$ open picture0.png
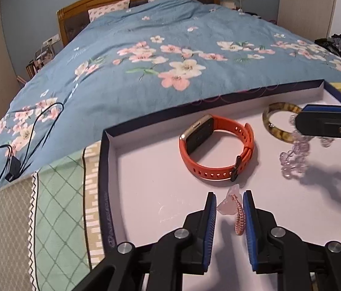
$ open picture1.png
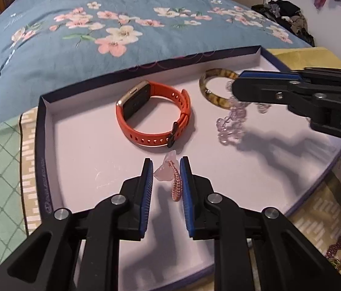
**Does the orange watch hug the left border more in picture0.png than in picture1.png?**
no

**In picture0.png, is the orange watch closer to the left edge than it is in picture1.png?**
no

